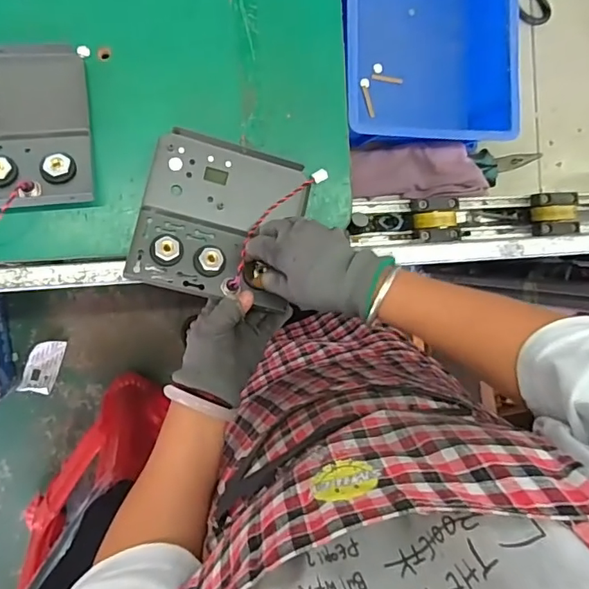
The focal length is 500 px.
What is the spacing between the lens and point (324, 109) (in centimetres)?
51.2

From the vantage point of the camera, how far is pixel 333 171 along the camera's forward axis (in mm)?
518

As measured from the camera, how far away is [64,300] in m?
1.157

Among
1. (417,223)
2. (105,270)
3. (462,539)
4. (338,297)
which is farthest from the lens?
(417,223)

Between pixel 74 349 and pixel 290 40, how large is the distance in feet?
3.101

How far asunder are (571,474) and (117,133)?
0.448m

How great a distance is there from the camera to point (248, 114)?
491 mm

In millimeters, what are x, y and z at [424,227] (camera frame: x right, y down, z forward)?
(148, -80, 592)

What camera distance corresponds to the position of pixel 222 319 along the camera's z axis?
1.475 ft

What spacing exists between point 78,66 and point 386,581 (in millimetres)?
462

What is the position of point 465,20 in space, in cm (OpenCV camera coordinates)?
(21.7, -35.3, 63.8)

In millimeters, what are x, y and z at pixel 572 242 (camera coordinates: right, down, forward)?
(315, -63, 602)

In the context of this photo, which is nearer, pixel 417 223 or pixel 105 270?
pixel 105 270

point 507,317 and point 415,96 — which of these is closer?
point 507,317

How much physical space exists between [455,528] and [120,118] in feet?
1.437

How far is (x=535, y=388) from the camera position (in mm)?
369

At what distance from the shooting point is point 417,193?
0.622 m

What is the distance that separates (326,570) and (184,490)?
184 mm

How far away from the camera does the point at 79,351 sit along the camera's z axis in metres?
1.185

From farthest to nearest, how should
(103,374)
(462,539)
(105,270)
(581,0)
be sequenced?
(103,374) → (581,0) → (105,270) → (462,539)

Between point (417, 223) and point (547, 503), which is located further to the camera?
point (417, 223)

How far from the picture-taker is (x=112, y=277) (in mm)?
478

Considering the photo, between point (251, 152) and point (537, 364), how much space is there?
310 mm
